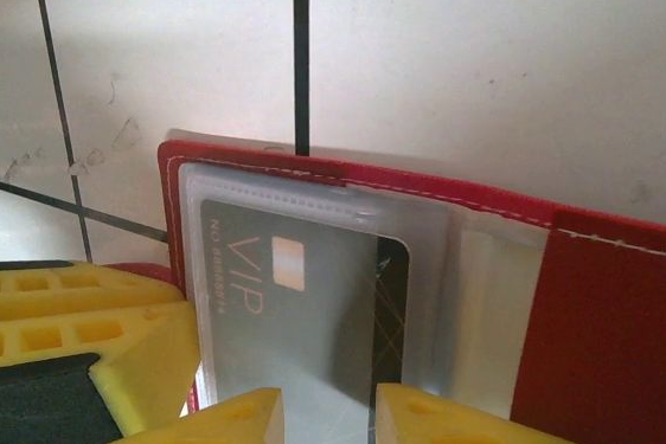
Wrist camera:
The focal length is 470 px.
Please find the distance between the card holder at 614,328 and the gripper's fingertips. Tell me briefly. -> Measured from the fingertips, the card holder at 614,328 is 5.3 cm away.
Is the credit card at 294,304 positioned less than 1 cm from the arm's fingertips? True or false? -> False
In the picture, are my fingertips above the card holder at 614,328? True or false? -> False.
